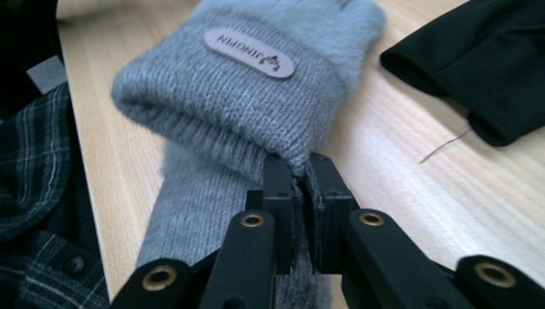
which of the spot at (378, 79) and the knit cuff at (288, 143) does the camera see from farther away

spot at (378, 79)

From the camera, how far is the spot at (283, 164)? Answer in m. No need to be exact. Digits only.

0.09

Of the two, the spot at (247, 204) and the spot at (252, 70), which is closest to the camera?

spot at (247, 204)

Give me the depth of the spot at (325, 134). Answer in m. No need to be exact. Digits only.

0.13

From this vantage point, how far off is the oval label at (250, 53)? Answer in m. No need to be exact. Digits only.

0.11

